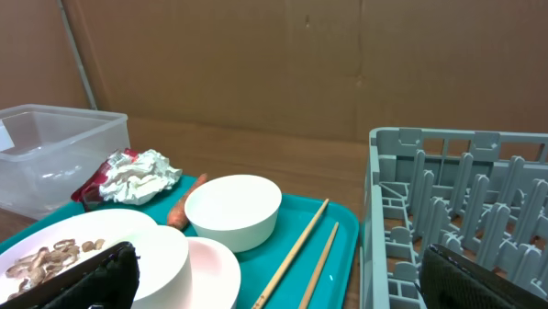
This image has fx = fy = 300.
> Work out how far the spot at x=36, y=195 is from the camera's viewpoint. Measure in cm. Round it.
42 cm
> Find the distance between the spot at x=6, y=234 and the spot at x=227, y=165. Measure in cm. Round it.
33 cm
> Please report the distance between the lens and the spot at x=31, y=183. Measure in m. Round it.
0.41 m
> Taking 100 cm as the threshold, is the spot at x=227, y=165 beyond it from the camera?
nope
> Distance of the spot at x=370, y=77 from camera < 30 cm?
nope
